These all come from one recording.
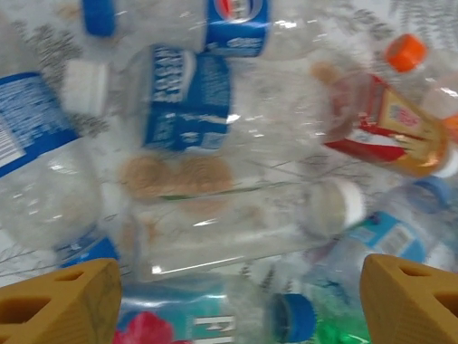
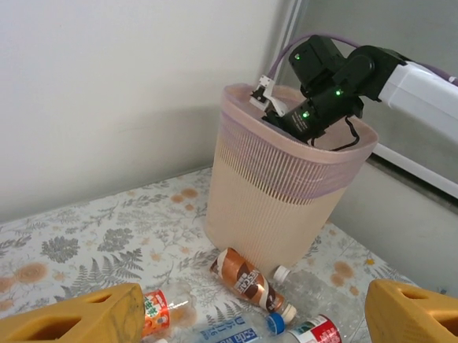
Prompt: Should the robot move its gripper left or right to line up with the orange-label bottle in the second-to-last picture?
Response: Right.

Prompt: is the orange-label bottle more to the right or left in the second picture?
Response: Left.

